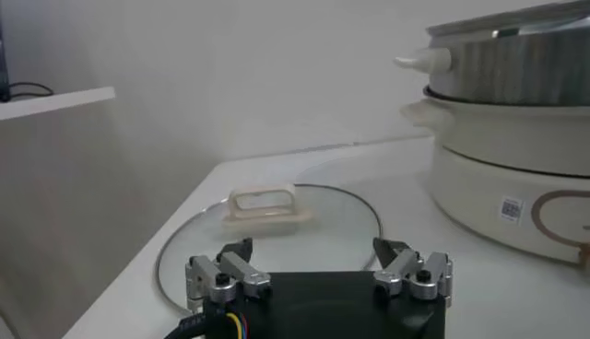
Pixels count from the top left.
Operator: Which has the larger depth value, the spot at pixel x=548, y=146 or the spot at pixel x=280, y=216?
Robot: spot at pixel x=280, y=216
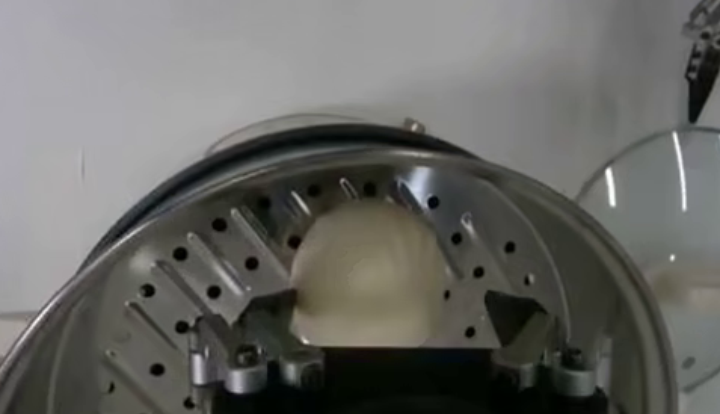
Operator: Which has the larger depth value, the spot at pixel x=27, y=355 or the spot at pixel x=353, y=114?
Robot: spot at pixel x=353, y=114
